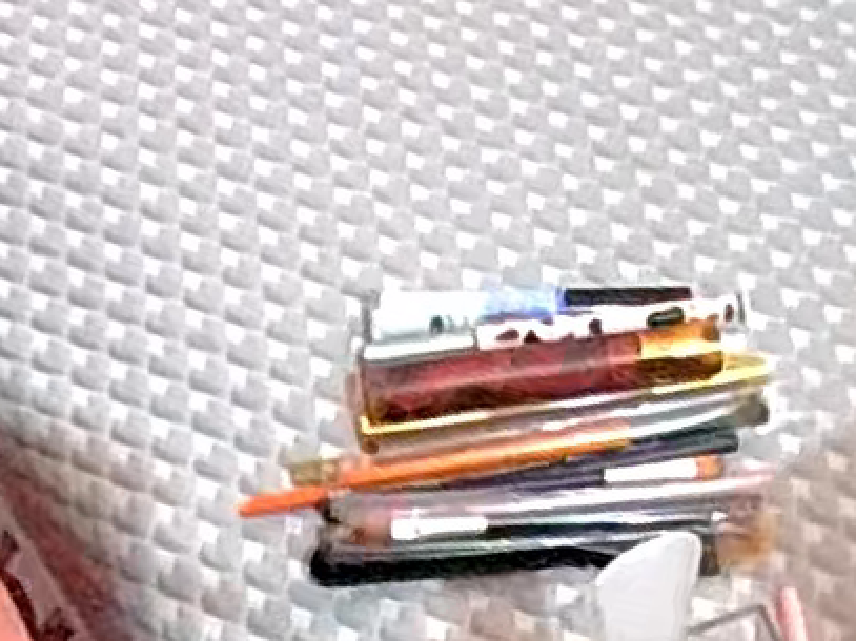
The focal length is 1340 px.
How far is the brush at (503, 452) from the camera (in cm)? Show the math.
Edge pixels: (243, 498), (770, 422)
Real size parallel to the image plane ~ 17.4 cm
Apparent size = sqrt((770 - 243)**2 + (498 - 422)**2) = 532 px
Depth = focal length * real size / apparent size = 1340 * 17.4 / 532 = 43.8 cm
